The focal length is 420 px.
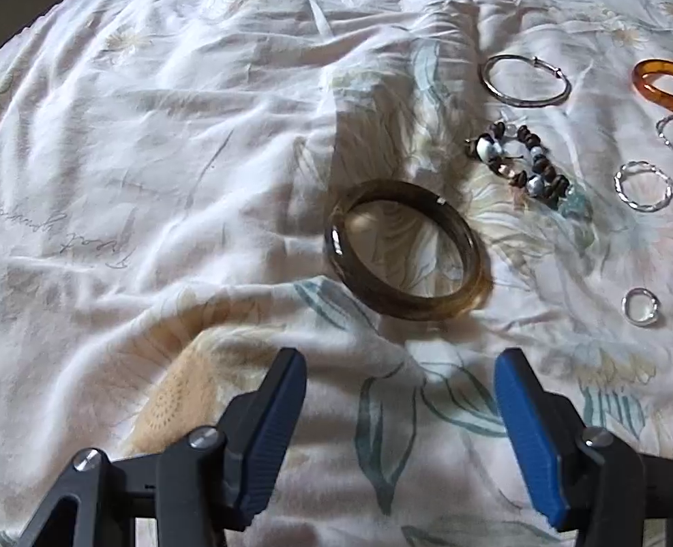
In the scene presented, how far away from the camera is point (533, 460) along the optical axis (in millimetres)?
75

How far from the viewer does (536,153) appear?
0.728ft

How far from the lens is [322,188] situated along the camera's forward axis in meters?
0.189

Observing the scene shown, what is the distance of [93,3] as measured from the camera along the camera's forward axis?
0.437 metres

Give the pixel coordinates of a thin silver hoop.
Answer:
(528, 79)

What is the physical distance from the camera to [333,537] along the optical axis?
10.5cm

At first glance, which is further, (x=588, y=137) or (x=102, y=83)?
(x=102, y=83)

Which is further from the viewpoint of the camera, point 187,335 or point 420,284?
point 420,284

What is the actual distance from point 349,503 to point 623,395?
0.394 feet

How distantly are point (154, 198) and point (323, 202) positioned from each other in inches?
3.69

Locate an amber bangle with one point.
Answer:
(671, 83)

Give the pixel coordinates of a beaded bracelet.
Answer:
(520, 166)

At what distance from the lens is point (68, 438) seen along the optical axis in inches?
5.62

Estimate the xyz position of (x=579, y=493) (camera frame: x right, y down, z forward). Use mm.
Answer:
(42, 42, 60)

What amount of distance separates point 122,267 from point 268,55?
0.584 ft

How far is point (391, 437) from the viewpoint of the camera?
13.7 centimetres

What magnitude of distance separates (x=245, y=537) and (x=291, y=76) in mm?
253

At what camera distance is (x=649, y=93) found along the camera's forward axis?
25.0 cm

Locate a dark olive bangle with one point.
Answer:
(407,256)

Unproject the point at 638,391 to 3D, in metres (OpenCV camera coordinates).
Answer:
(0.125, 0.053, 0.138)

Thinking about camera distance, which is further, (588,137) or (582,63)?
(582,63)
